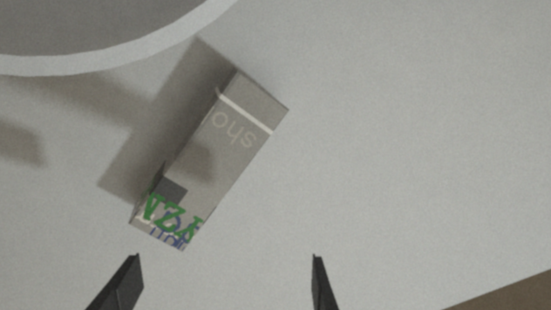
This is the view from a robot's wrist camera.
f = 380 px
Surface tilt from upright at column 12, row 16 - 26 degrees
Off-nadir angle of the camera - 21 degrees
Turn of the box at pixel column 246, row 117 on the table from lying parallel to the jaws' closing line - 52 degrees
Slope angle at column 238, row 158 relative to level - 0 degrees
